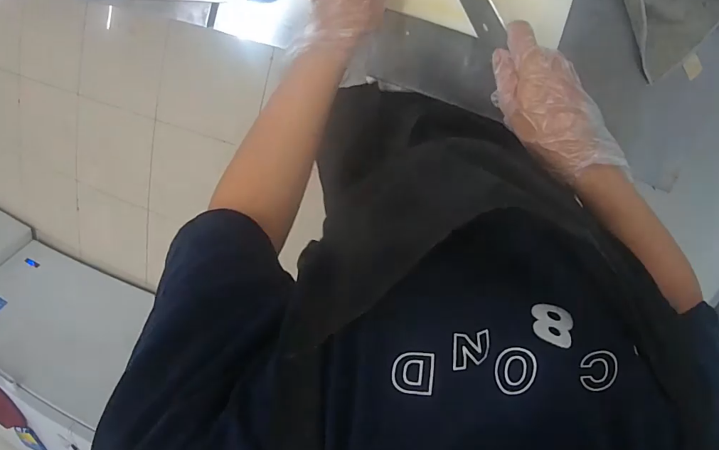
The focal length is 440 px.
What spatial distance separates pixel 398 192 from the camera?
314 millimetres

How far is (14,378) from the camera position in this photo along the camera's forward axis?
3.694 feet

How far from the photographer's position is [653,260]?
0.294m

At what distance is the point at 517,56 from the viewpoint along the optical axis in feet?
1.121

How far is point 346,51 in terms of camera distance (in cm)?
38.5

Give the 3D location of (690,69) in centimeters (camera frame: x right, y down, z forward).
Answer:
(44.1, -18.6, 42.7)

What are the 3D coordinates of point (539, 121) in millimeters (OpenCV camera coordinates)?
(149, -81, 331)

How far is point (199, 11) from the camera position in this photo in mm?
464

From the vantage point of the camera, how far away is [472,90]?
0.476 m

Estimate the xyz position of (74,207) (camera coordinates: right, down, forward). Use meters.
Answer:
(-1.287, -0.040, 1.678)

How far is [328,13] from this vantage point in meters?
0.382

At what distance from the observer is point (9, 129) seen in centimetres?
152.5
